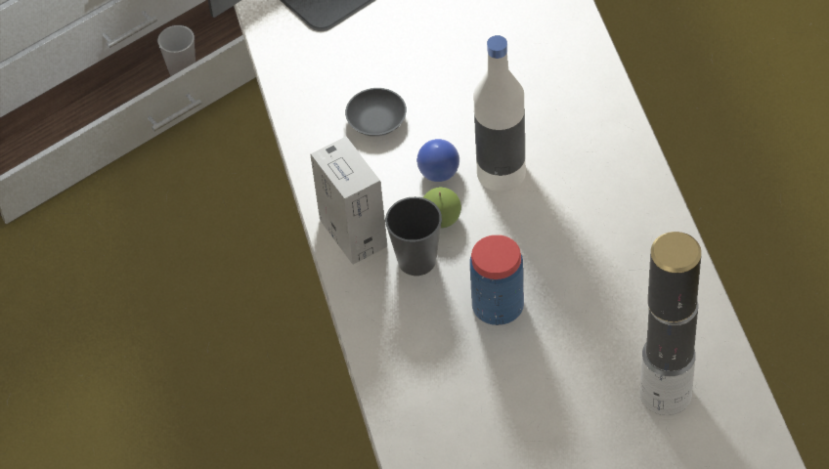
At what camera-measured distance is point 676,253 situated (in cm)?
281.0

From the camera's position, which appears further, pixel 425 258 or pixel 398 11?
pixel 398 11

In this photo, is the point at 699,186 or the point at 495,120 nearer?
the point at 495,120

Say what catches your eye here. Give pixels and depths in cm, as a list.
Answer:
- bowl [375,111]: 343.6 cm
- ball [438,160]: 330.0 cm

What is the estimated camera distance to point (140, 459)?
12.637 feet

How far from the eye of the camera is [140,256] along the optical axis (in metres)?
4.121

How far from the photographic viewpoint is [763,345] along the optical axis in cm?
392.8

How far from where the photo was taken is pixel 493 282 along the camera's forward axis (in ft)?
10.151

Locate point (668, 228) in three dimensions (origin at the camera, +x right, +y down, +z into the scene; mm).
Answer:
(384, -10, 3275)

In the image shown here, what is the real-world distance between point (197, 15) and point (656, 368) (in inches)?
68.16

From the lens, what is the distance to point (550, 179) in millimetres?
3342

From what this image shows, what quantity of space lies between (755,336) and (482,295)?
38.17 inches

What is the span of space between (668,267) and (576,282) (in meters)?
0.435

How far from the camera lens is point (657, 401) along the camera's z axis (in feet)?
10.003

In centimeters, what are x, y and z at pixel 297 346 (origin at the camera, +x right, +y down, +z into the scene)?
(-21.5, 20.6, 397.9)

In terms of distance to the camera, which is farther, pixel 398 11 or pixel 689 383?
pixel 398 11

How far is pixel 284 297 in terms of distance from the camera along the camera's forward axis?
4046mm

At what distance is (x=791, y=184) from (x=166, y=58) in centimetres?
124.6
